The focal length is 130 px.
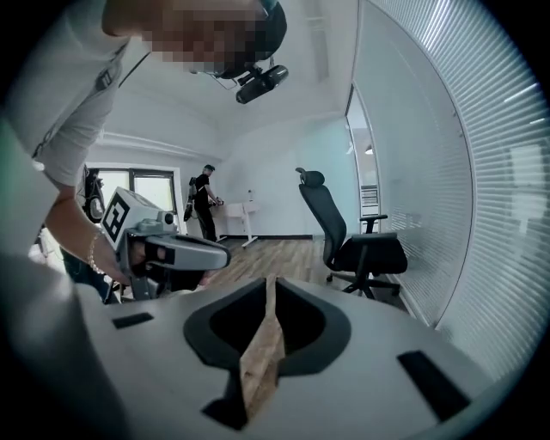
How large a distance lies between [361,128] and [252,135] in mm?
2197

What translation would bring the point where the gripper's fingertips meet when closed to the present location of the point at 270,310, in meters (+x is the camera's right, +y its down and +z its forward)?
(-0.033, 0.719, 0.824)

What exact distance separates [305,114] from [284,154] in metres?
0.94

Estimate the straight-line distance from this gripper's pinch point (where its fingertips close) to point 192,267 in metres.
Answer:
0.10

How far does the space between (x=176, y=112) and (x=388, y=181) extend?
3715 mm

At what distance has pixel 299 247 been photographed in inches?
88.01

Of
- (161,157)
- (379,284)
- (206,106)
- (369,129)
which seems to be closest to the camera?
(379,284)

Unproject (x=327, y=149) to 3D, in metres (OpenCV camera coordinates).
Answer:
(0.962, -1.213, 2.139)

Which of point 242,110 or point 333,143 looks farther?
point 242,110

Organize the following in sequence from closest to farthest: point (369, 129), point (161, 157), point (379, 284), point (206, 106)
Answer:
point (379, 284) < point (369, 129) < point (161, 157) < point (206, 106)

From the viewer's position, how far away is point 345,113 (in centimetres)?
184.2

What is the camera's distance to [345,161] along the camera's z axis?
2075mm

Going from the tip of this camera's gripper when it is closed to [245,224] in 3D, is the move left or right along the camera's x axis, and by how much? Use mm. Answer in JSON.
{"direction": "left", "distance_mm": 599}

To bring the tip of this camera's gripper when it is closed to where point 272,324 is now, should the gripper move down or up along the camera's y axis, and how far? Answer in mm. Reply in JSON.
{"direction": "down", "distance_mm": 733}

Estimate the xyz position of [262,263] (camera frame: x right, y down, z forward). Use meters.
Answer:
(-0.179, 0.667, 1.781)

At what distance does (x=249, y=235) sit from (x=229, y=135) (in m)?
2.43

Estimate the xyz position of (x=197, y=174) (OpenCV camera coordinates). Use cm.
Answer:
(-176.1, -95.8, 262.3)

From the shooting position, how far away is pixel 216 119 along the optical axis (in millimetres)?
2795

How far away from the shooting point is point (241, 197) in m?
2.86

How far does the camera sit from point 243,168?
274.3 cm

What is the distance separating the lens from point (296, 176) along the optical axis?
94.83 inches

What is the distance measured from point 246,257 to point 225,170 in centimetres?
208.4

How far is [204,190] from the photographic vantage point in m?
2.12

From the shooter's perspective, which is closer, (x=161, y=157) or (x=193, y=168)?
(x=161, y=157)

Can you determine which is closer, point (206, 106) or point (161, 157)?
point (161, 157)

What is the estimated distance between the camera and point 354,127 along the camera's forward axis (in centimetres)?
188.9

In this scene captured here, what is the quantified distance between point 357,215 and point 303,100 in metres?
2.54
